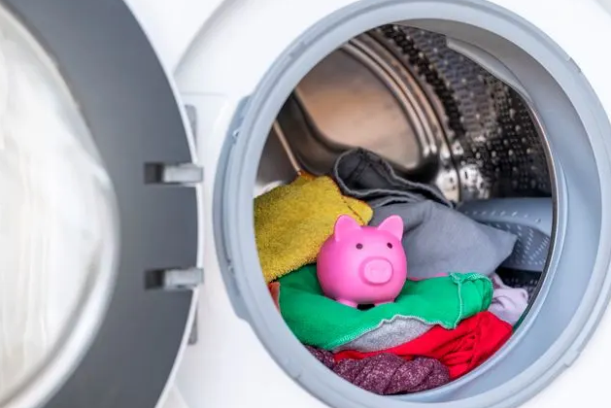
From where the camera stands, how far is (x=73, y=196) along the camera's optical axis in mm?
803

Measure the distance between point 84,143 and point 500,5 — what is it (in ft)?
1.62

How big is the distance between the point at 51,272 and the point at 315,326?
16.2 inches

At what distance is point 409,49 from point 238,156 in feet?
2.49

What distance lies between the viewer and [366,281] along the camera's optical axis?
3.76 feet

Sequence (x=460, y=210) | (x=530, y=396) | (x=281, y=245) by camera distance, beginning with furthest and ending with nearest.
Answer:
(x=460, y=210)
(x=281, y=245)
(x=530, y=396)

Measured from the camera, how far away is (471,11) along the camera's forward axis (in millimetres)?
997

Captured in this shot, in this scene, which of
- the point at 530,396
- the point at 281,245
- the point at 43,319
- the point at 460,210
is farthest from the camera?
the point at 460,210

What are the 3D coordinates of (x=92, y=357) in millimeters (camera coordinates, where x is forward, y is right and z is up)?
(792, -187, -135)

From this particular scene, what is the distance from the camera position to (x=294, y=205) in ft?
4.28

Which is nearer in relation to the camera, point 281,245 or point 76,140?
point 76,140

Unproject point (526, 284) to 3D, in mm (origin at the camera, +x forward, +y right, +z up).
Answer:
(1414, 348, -126)

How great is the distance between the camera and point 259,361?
2.98ft

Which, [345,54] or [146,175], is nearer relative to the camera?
[146,175]

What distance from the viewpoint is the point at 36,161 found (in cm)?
80

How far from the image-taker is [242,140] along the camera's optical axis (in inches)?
35.0

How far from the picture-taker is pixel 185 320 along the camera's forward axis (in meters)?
0.83

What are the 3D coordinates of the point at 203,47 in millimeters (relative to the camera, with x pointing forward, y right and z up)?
(901, -102, 157)

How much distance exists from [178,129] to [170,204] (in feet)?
0.23

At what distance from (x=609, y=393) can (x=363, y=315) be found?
31cm

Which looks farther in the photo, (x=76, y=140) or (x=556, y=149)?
(x=556, y=149)

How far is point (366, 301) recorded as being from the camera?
46.3 inches

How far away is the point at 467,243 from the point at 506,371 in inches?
10.4
